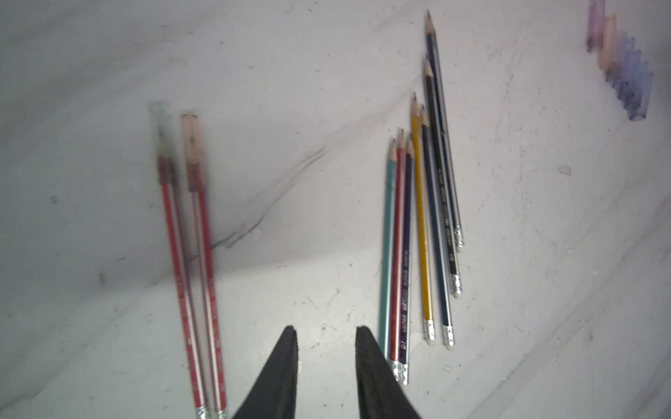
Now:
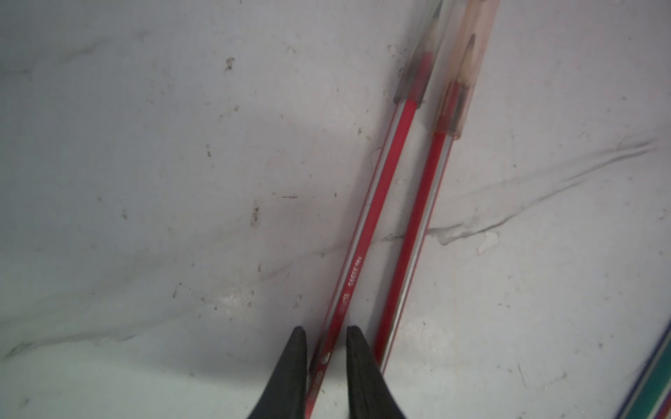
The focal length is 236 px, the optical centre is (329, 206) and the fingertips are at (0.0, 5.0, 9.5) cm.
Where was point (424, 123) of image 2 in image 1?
[185, 188]
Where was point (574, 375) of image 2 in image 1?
[344, 288]
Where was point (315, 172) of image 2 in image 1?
[132, 239]
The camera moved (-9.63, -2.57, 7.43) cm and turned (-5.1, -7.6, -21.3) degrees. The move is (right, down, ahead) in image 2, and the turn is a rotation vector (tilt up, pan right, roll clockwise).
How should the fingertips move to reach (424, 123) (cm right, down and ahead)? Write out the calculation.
Match in image 1: (185, 188)
Lens distortion: small
Without the rotation = (185, 188) rotated by (5.1, 7.6, 21.3) degrees = (241, 126)
Disparity in x = 241 - 424 = -183 px
Pixels from centre = 241 - 329 = -88 px
Depth = (focal length * move right - pixels from centre * move ahead) / disparity = (236 * (-9.63) - (-88) * 7.43) / (-183) = (-2272.68 - (-653.84)) / (-183) = -1618.84 / (-183) = 8.8 cm
Right of the camera ~ 3.6 cm
Down from the camera ~ -2.9 cm
From the fingertips = (right, down, depth) - fingertips = (3.6, -2.9, 8.8) - (0.0, 5.0, 9.5) = (3.6, -7.9, -0.7) cm
Between the fingers? no
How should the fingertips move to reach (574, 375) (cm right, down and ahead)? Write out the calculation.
Match in image 1: (344, 288)
Lens distortion: small
Without the rotation = (344, 288) rotated by (5.1, 7.6, 21.3) degrees = (348, 272)
Disparity in x = 348 - 574 = -226 px
Pixels from centre = 348 - 329 = 19 px
Depth = (focal length * move right - pixels from centre * move ahead) / disparity = (236 * (-9.63) - 19 * 7.43) / (-226) = (-2272.68 - 141.17) / (-226) = -2413.85 / (-226) = 10.7 cm
Right of the camera ~ 11.2 cm
Down from the camera ~ 7.2 cm
From the fingertips = (right, down, depth) - fingertips = (11.2, 7.2, 10.7) - (0.0, 5.0, 9.5) = (11.2, 2.2, 1.2) cm
Between the fingers? no
